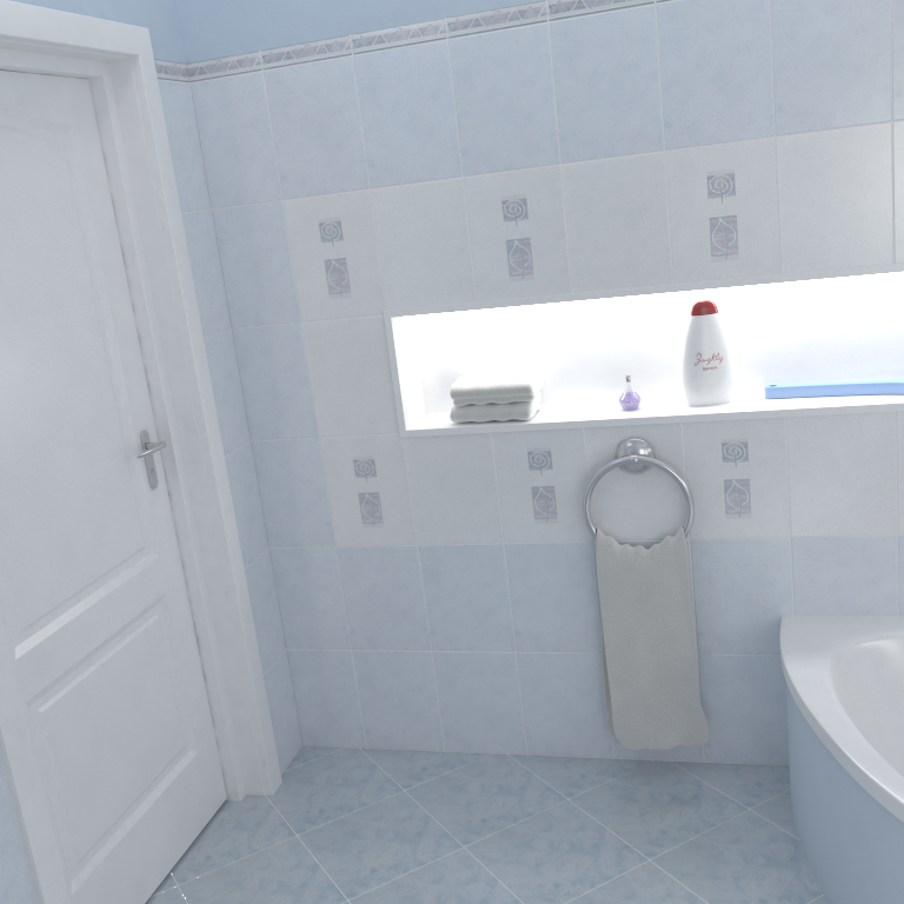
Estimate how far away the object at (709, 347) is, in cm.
273.2
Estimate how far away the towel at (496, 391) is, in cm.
289.9
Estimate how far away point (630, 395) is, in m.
2.774
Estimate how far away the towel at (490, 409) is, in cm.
291.4
